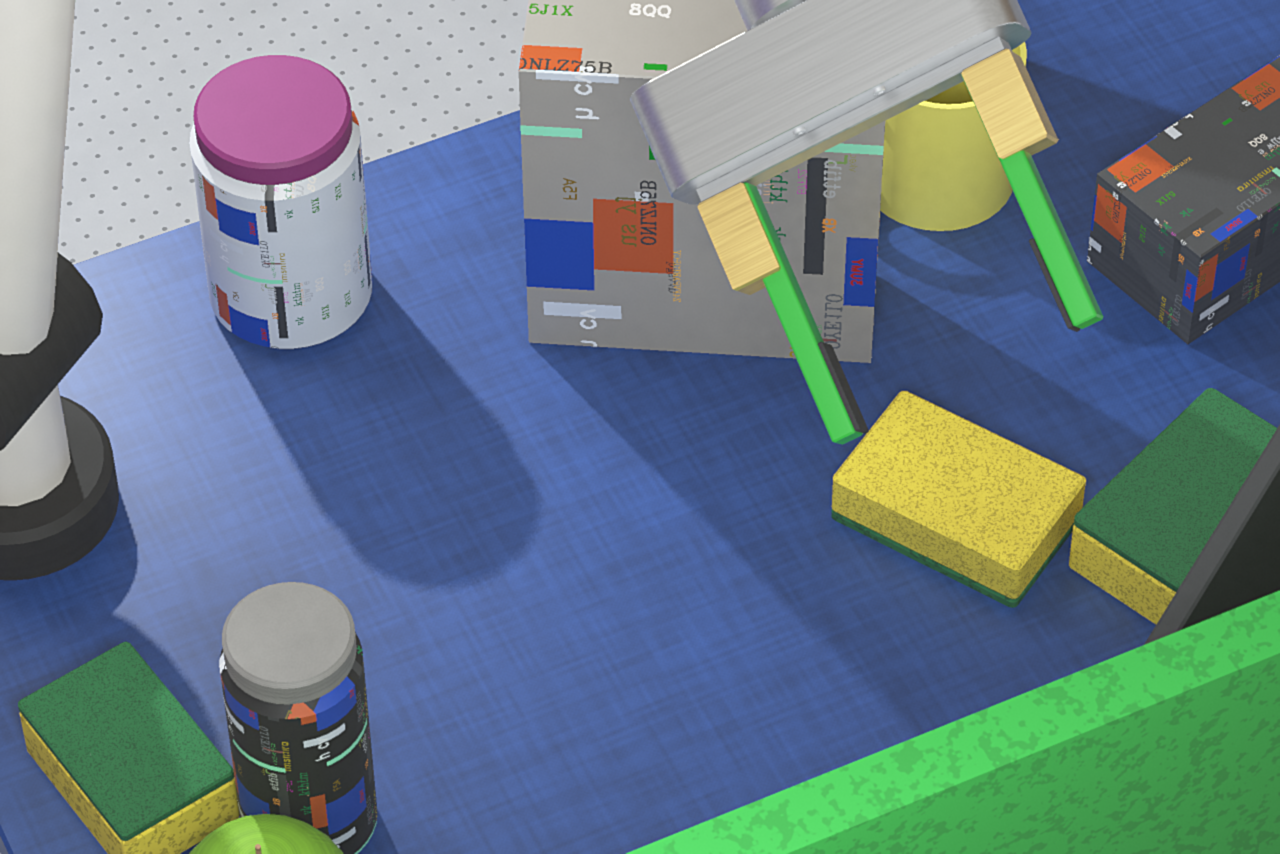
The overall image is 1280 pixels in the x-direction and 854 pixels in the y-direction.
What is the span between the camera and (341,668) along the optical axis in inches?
69.61

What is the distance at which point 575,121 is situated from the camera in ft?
6.362

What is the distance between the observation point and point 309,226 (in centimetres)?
199.1

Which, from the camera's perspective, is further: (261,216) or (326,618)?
(261,216)

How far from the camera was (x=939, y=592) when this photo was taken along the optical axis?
77.37 inches

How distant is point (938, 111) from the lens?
204.4 cm

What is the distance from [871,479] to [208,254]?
34.0 centimetres

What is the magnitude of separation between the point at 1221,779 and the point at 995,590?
663 millimetres

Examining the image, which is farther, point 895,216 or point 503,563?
point 895,216

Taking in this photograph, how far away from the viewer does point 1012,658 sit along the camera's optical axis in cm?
194.1

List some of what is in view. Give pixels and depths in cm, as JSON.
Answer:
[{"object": "jar", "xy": [299, 711], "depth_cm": 177.1}]

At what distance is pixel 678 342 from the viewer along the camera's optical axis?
2053 mm

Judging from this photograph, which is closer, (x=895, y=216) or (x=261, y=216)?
(x=261, y=216)

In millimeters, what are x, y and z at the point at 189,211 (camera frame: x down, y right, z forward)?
(-156, -325, 3051)

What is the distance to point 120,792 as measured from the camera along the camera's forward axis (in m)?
1.850

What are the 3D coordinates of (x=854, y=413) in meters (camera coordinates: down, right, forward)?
(-0.005, 0.080, 1.578)

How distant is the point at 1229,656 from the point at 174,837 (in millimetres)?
727

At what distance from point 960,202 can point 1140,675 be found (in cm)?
86.7
